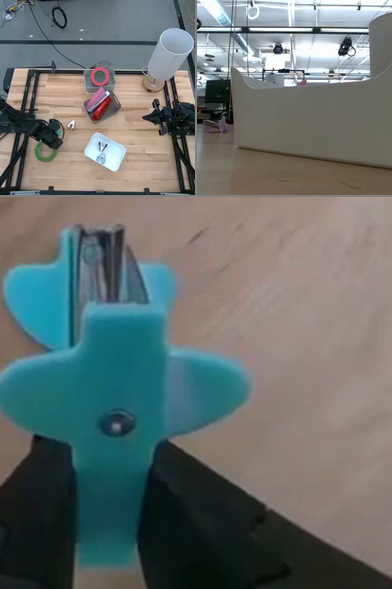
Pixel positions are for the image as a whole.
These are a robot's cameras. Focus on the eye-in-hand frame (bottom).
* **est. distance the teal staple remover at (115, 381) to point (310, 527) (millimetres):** 68
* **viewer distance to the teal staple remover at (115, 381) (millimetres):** 82
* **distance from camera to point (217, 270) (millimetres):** 120
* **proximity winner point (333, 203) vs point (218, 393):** point (218, 393)
